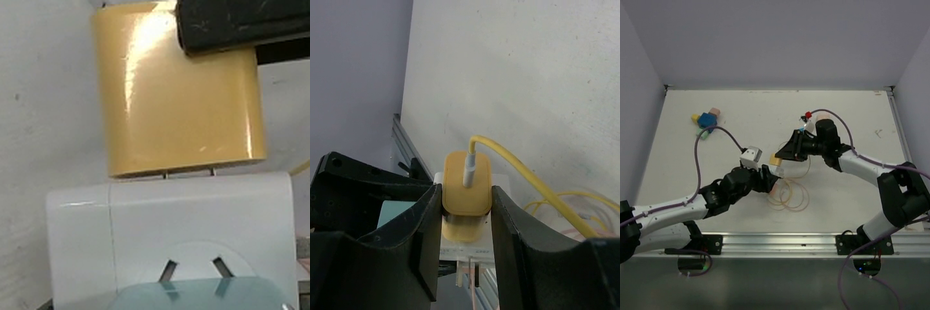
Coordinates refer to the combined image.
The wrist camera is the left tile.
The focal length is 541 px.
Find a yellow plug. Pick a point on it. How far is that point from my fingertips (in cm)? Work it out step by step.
Where the fingertips would meet: pixel (186, 308), depth ~ 14.8 cm
Yellow plug: pixel (182, 90), depth ~ 13.2 cm
Ahead = object depth - fingertip depth = 13.2 - 14.8 = -1.6 cm
Right of the fingertips ~ 0.0 cm
Down from the fingertips ~ -5.6 cm
Total distance = sqrt(ahead**2 + right**2 + down**2) = sqrt((-1.6)**2 + 0.0**2 + (-5.6)**2) = 5.8 cm
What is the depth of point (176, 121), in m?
0.133
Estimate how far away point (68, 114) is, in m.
0.281
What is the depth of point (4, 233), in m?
0.250
